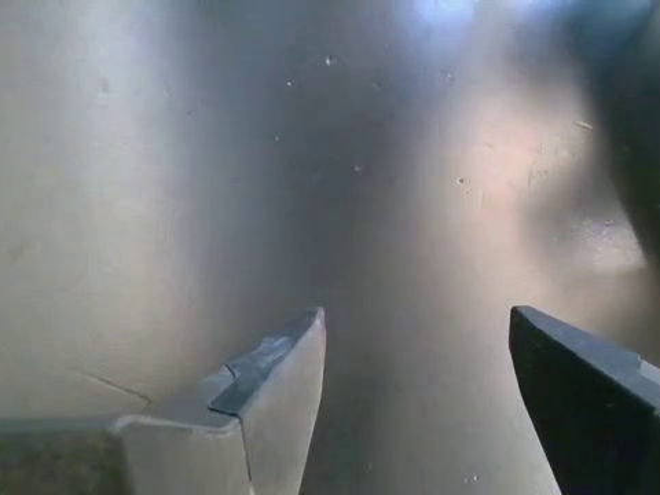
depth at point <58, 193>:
12.0 cm
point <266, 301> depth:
12.7 cm
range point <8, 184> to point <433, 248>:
12.0 cm
